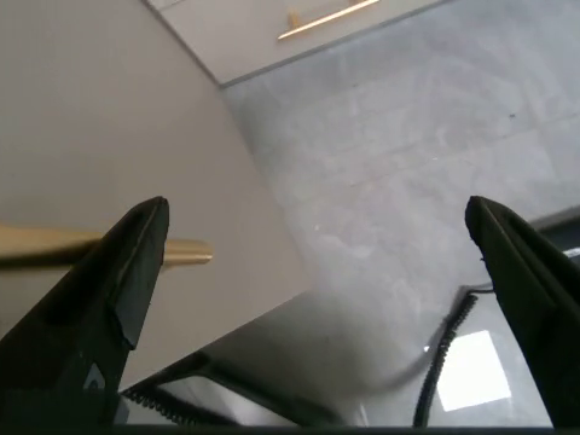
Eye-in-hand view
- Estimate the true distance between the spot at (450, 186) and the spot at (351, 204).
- My estimate is 0.184 metres.
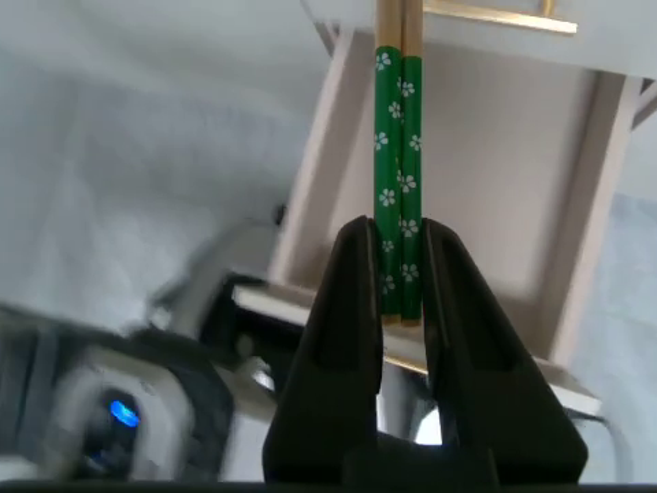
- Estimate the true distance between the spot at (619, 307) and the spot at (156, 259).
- My estimate is 1.140 metres.
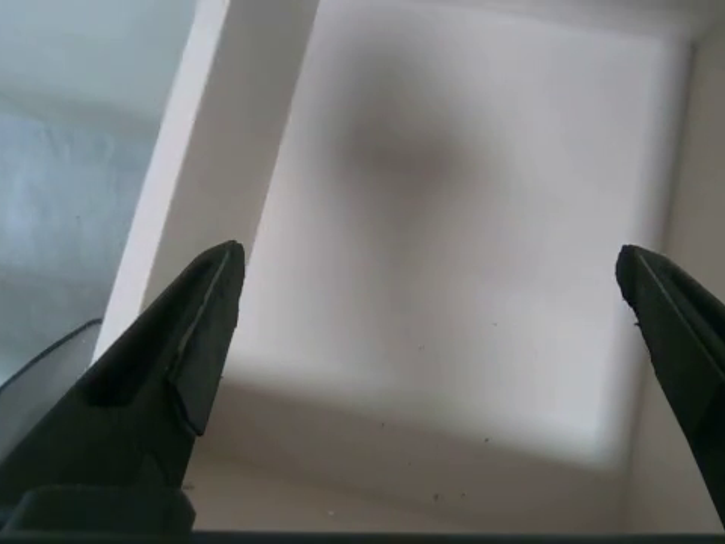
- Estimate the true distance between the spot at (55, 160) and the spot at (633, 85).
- My estimate is 0.861 metres.
